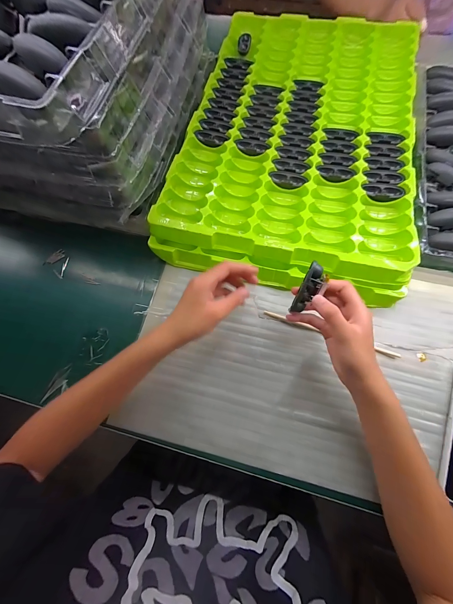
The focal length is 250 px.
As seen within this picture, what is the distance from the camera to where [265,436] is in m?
0.315

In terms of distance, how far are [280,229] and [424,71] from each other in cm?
46.7

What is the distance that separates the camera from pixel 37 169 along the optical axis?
0.328 metres

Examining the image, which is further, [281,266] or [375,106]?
[375,106]

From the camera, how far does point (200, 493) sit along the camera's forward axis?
37.4 cm

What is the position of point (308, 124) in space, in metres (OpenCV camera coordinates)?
(0.153, -0.332, 0.459)

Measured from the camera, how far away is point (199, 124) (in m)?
0.453

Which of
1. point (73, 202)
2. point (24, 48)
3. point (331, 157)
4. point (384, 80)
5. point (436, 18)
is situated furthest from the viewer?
point (436, 18)

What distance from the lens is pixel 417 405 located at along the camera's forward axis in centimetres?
32.2

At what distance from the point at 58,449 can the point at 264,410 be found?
245 millimetres

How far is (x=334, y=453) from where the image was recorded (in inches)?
11.68

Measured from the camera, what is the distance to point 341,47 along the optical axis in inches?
19.93

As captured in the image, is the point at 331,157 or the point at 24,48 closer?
the point at 24,48

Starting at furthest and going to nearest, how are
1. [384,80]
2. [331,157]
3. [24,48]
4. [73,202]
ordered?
[384,80] → [331,157] → [73,202] → [24,48]

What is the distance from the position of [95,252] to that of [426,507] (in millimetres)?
815

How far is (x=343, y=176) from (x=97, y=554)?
592 mm

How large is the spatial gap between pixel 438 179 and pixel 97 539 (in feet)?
2.275

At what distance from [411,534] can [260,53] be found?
0.803 metres

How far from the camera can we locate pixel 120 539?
276 mm

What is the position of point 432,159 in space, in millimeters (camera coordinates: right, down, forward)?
(354, -245, 422)

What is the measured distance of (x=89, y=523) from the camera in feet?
0.884

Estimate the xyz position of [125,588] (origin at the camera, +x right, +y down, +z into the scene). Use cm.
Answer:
(-9.4, 26.5, 22.7)
